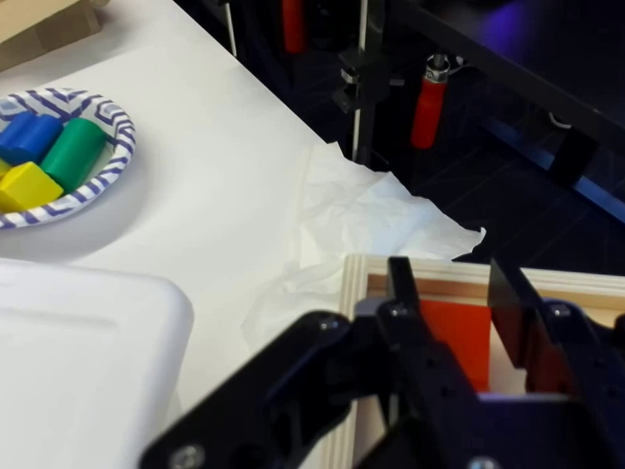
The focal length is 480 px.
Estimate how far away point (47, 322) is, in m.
0.190
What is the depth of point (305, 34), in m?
0.549
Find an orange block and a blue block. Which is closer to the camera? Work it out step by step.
Orange block: pixel (458, 323), depth: about 15.7 cm
Blue block: pixel (24, 141), depth: about 36.3 cm
Comparison: 15.7 < 36.3
Closer to the camera: orange block
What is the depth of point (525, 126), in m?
1.662
